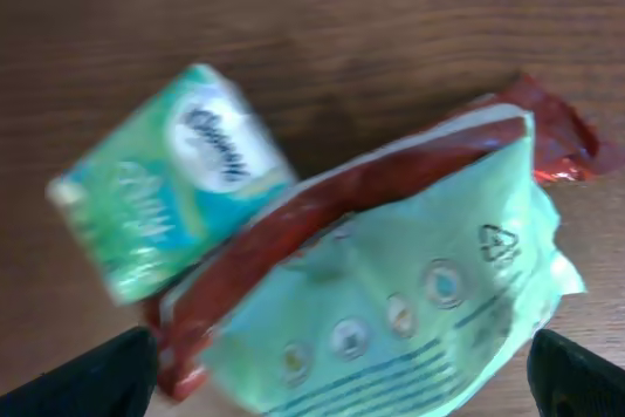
how far sideways is the green tissue pack from the tool tip
Maybe 6.2 centimeters left.
What vertical correction in the tool frame aligns the tool tip with the pale green pouch?
Offset is 1.1 centimeters up.
alignment move for the red wrapper?
Needs 1.0 centimeters left and 1.9 centimeters up to point at the red wrapper.
Must the jaws be moved left so they line up with the pale green pouch?
No.
how far do the fingers have to go forward to get to the pale green pouch
The pale green pouch: 0.8 centimeters.
in gripper-cam coordinates, is the green tissue pack an up move or a down move?
Up in the wrist-cam view.
